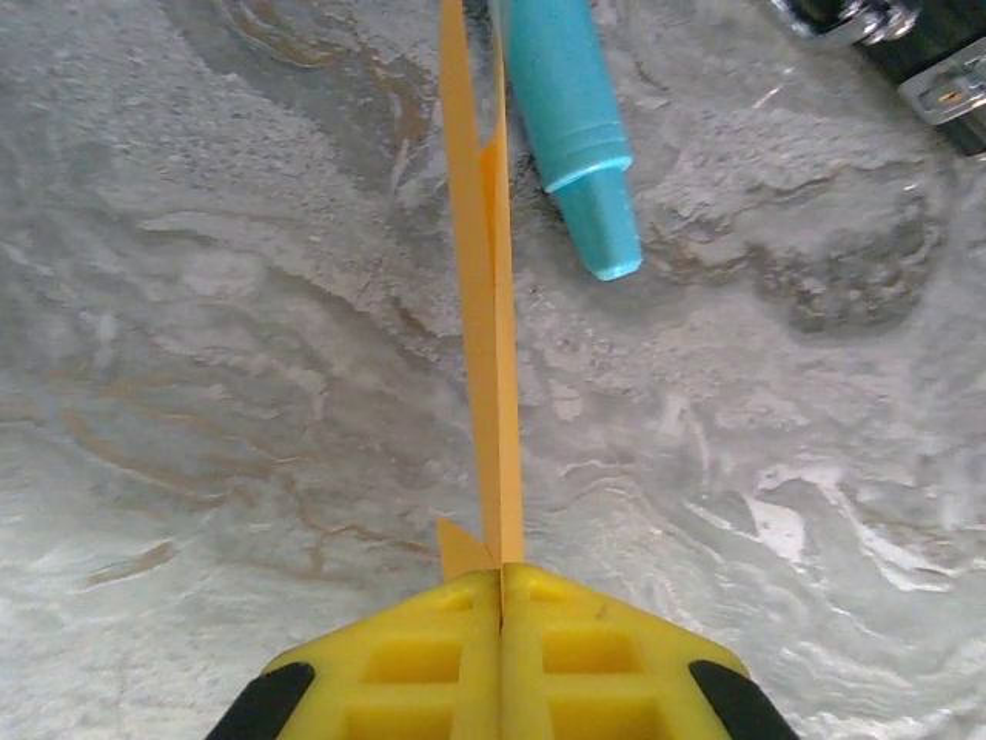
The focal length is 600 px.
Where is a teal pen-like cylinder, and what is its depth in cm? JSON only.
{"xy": [556, 68], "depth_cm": 19.8}
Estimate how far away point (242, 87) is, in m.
0.196
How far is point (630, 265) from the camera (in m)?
0.211
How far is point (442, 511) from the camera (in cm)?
20.8
